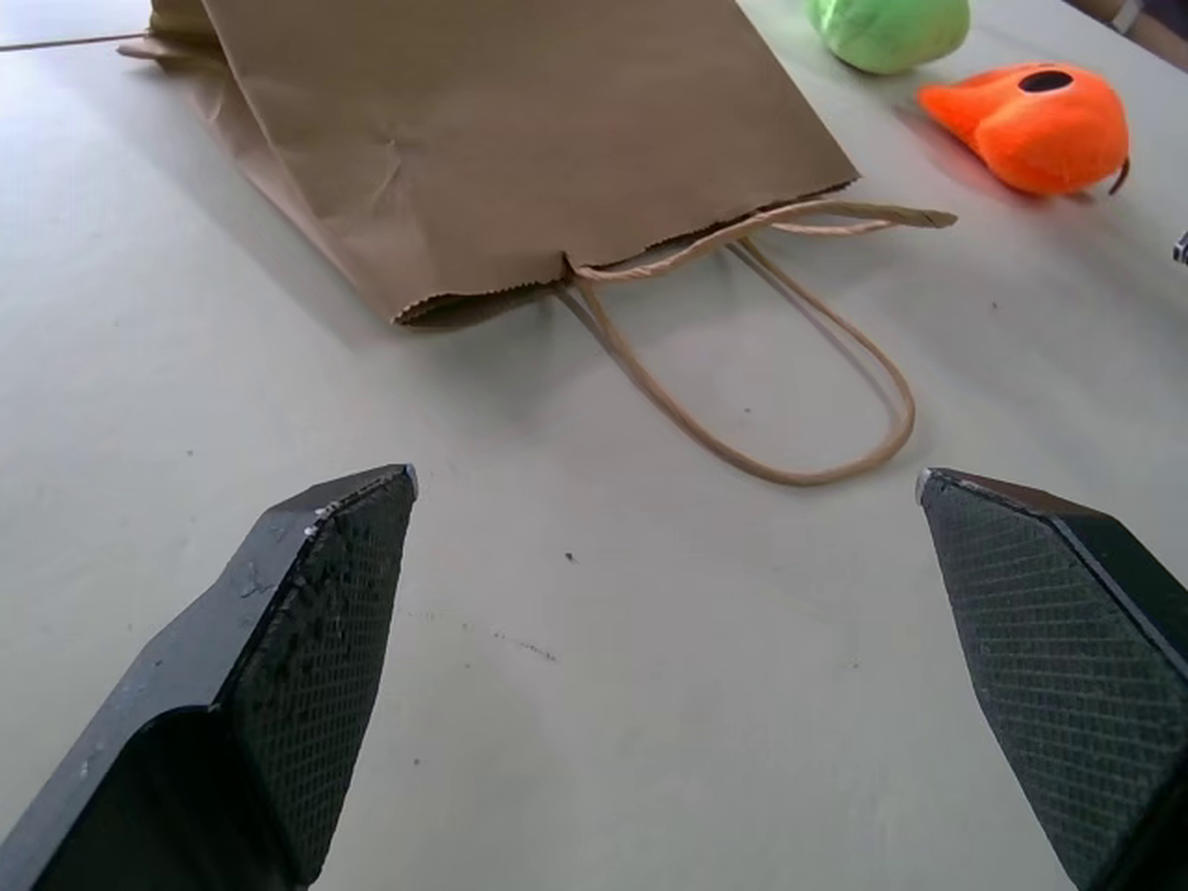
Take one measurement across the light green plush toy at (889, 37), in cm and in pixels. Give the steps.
Real size: about 7.1 cm
Opposite edges: (823, 37), (964, 37)
Size in pixels = 964 - 823 = 141 px
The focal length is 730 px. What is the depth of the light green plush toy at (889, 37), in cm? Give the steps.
Distance from the camera = focal length * real size / size in pixels = 730 * 7.1 / 141 = 36.8 cm
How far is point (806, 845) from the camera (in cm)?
14.1
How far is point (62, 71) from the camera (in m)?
0.22
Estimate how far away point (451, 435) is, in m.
0.18
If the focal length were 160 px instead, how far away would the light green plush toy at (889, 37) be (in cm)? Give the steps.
Distance from the camera = focal length * real size / size in pixels = 160 * 7.1 / 141 = 8.1 cm
